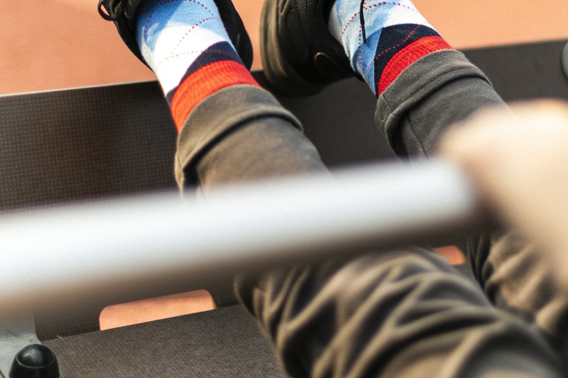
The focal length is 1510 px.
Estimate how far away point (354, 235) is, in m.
0.794
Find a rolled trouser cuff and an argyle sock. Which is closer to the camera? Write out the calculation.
Rolled trouser cuff: pixel (223, 123), depth ~ 107.6 cm
Argyle sock: pixel (188, 46), depth ~ 121.5 cm
Depths: 107.6 < 121.5
Closer: rolled trouser cuff
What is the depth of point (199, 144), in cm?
107.6
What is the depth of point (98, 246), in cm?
77.0
